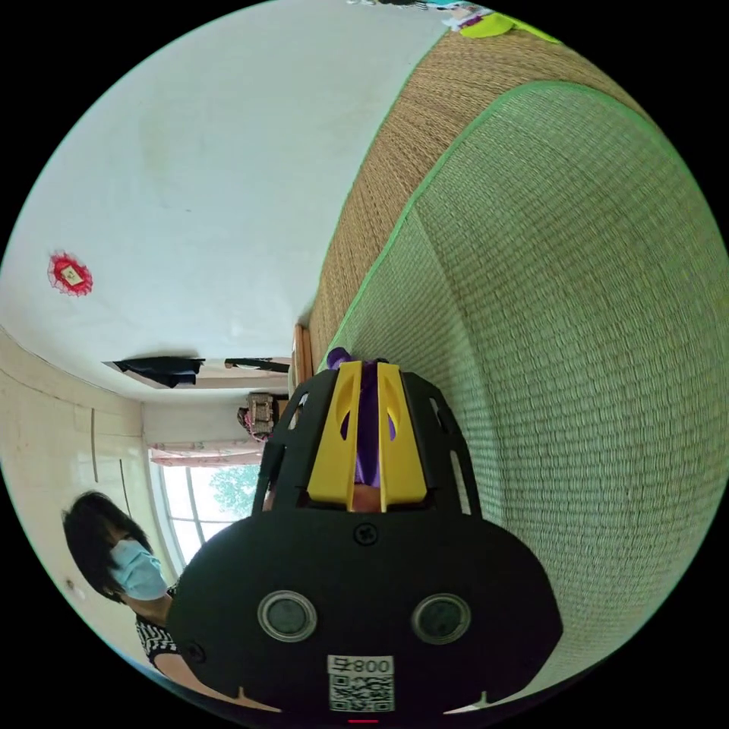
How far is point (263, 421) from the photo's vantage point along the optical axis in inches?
122.86

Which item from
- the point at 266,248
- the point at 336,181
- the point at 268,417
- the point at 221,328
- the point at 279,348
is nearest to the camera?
the point at 336,181

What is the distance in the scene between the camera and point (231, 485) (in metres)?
3.616

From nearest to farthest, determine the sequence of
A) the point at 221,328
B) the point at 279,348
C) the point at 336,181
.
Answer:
the point at 336,181
the point at 221,328
the point at 279,348

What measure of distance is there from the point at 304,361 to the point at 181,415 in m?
4.065

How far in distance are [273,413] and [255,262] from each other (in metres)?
2.997

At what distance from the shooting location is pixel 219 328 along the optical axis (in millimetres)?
1200

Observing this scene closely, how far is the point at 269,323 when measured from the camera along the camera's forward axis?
1.291 metres

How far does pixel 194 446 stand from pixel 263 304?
159.10 inches

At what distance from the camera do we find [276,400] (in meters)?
3.433

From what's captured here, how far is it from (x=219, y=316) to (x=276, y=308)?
35.8 centimetres

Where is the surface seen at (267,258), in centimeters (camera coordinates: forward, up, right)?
(78.3, 47.8, -43.2)

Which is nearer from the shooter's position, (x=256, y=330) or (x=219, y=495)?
(x=256, y=330)

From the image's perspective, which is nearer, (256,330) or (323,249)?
(323,249)

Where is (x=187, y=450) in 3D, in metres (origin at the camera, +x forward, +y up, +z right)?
(3.171, -1.567, -3.599)

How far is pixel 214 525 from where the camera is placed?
3228mm

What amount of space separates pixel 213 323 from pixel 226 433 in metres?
3.430

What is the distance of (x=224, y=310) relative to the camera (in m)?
1.047

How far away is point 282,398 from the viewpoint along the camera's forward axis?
3528 mm

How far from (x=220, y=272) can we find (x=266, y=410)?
2801mm

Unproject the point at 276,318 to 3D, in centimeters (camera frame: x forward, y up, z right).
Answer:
(125.8, 33.1, -58.7)

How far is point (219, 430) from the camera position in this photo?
11.657 feet

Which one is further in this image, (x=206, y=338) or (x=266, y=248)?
(x=206, y=338)
